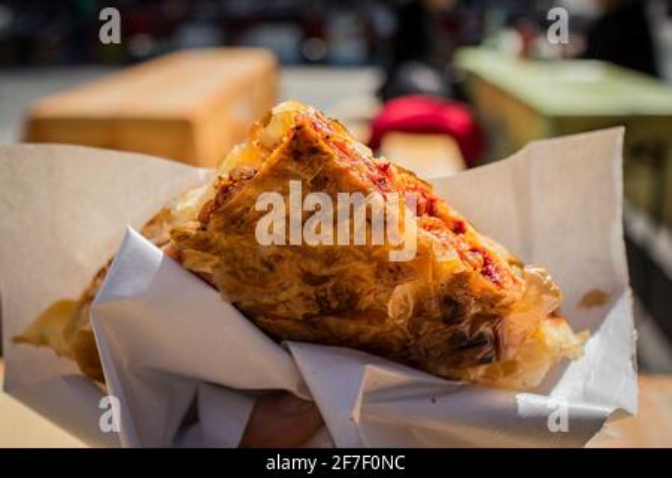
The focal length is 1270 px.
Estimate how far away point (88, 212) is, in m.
0.470
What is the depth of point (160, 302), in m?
0.427
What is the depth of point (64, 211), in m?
0.469
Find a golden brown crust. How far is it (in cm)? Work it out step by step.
Location: (351, 281)
Endpoints: (154, 218), (580, 339)
Apparent size = sqrt((580 - 154)^2 + (339 - 218)^2) = 443 px
True size: about 15.0 cm
Depth = focal length * true size / apparent size = 1270 * 15.0 / 443 = 43.0 cm
